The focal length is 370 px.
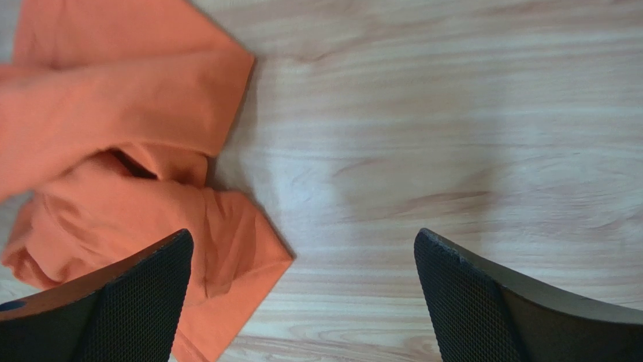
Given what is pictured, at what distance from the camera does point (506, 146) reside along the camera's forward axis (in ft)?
0.641

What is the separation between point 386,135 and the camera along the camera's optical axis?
0.698 ft

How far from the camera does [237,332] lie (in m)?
0.260

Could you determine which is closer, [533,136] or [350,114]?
[533,136]

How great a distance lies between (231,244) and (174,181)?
53 millimetres

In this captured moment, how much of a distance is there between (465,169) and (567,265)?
70 millimetres

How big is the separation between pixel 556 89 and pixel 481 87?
0.034 metres

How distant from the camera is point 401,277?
220 mm

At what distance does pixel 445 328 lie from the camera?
0.392ft

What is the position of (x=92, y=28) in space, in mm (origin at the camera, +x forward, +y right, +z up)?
(266, -168, 111)

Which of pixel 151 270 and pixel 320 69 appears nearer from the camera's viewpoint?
pixel 151 270

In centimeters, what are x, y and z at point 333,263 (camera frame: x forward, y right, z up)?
(23.2, 0.7, -5.2)

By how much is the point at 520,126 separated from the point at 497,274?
123 millimetres

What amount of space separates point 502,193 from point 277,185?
129mm

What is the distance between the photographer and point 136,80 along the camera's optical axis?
0.214 meters

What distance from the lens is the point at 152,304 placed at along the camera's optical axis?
108 mm

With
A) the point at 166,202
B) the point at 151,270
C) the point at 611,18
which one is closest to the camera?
the point at 151,270

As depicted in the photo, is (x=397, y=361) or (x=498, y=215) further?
(x=397, y=361)

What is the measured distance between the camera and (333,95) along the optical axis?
21.9cm

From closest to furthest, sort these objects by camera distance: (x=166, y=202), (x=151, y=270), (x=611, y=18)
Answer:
(x=151, y=270), (x=611, y=18), (x=166, y=202)

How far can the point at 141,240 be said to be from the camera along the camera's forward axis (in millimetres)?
229

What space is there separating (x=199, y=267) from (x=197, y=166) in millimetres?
65

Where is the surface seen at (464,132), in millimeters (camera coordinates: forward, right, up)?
(200, 76, 26)
